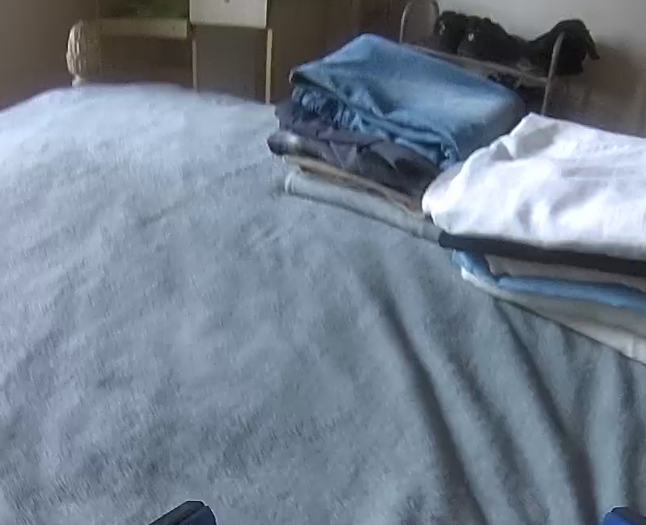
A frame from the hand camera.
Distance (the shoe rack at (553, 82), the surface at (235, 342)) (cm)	120
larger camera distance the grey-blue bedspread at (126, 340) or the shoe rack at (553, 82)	shoe rack
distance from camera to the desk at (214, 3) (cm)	150
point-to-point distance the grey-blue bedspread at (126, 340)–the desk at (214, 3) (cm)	129
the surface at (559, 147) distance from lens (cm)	53
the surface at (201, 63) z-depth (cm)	164
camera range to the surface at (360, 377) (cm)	43
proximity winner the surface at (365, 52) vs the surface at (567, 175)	surface at (567, 175)
